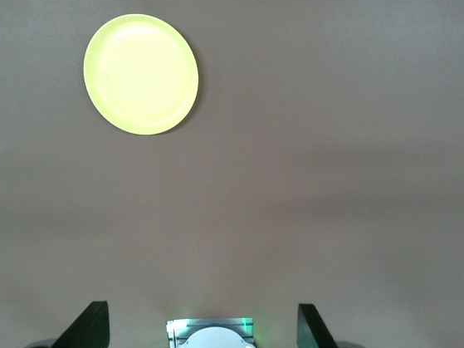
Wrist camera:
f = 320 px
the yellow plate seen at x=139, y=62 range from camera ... 52.5 centimetres
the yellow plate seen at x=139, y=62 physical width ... 18.4 centimetres
